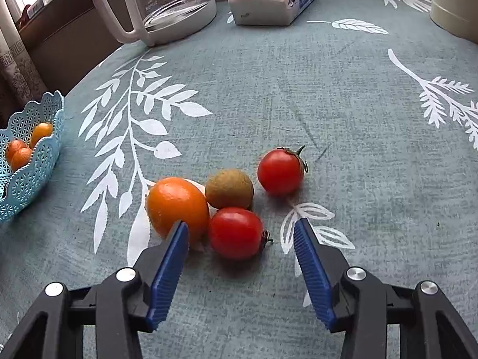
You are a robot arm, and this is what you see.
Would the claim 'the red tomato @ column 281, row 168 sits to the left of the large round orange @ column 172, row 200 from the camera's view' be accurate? No.
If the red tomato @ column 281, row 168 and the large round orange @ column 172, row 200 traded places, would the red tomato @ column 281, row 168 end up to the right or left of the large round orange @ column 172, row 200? Left.
